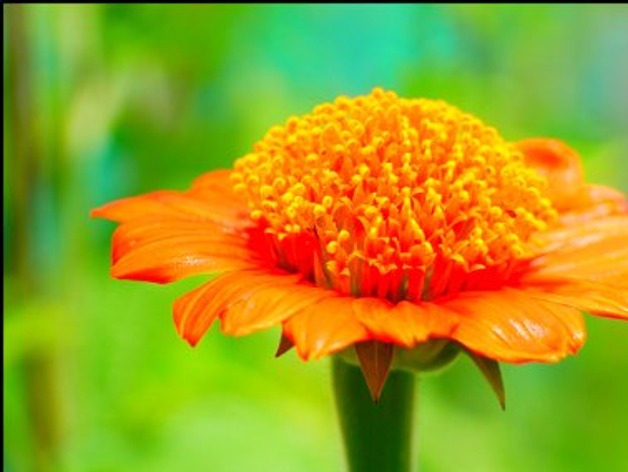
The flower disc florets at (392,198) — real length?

Roughly 3.3 cm

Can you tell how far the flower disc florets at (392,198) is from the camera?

Roughly 17.0 cm

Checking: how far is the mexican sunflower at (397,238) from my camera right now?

Roughly 16.8 cm

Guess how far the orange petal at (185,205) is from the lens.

Roughly 18.5 cm

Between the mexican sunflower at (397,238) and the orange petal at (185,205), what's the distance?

Roughly 2.9 cm

